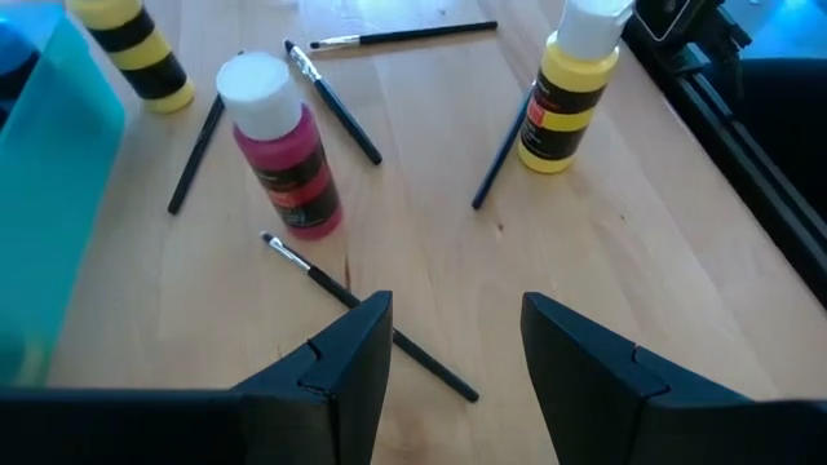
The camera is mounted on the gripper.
Q: depth of the white cap seen at <253, 83>
Use cm. No need to be exact. Return JSON.
A: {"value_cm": 15}
Q: From this photo, how wide is the tall pink bottle seen at <274, 129> (cm)? No need to be exact. Return JSON.
A: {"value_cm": 3}
Q: 1.5 centimeters wide hole, the white cap seen at <253, 83> pass or not
Return JSON.
A: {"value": false}
